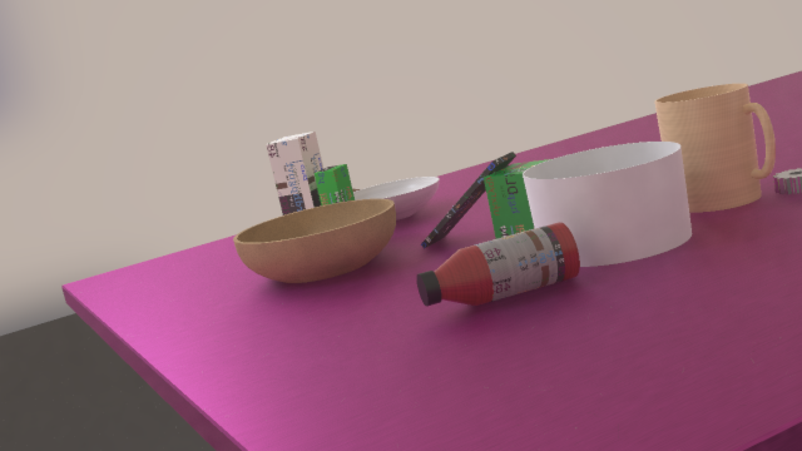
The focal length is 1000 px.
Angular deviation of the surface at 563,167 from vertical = 2 degrees
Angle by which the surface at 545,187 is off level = 88 degrees
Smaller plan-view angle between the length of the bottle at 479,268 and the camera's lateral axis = 16 degrees
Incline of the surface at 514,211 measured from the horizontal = 90 degrees
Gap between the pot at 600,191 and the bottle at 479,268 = 1.6 cm
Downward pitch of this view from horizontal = 11 degrees
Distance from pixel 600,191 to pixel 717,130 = 19.5 cm
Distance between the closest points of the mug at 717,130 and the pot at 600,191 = 3.9 cm
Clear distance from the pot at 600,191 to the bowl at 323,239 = 18.3 cm
